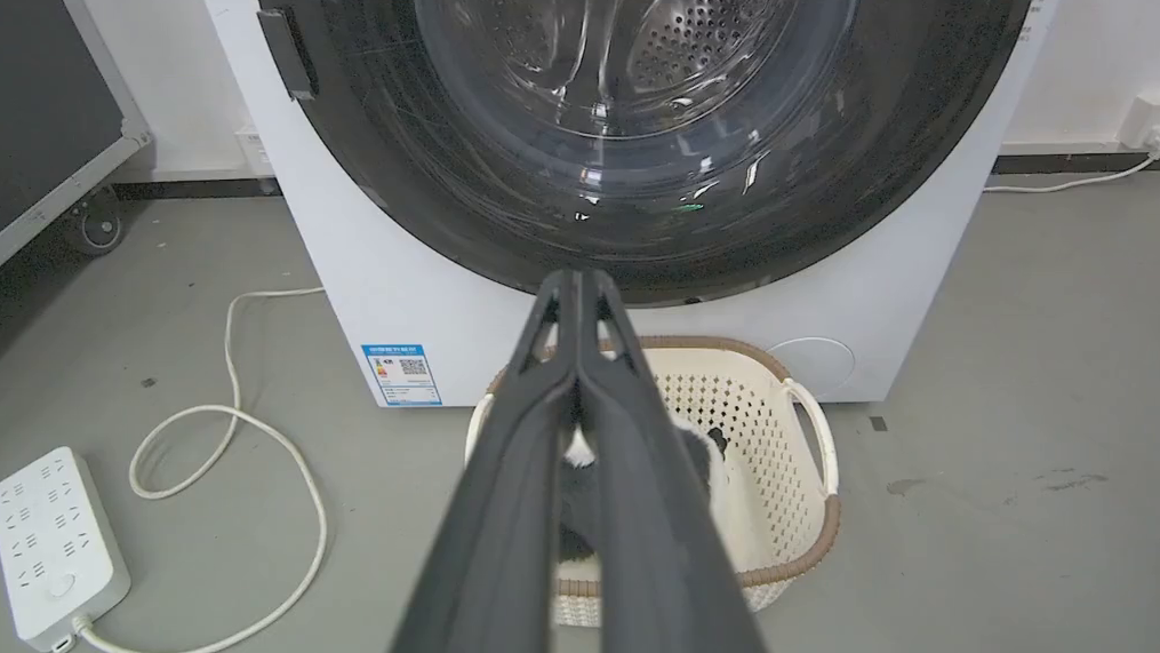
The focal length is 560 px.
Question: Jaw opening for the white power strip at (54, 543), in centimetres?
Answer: Roughly 11.6 centimetres.

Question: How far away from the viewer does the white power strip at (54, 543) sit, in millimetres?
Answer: It's 567 millimetres away.

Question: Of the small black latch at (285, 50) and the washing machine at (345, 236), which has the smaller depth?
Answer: Should be the small black latch.

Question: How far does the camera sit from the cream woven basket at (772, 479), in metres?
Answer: The camera is 0.532 metres from the cream woven basket at (772, 479).

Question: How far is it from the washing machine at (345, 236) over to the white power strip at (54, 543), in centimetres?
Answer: About 48.1 centimetres apart.

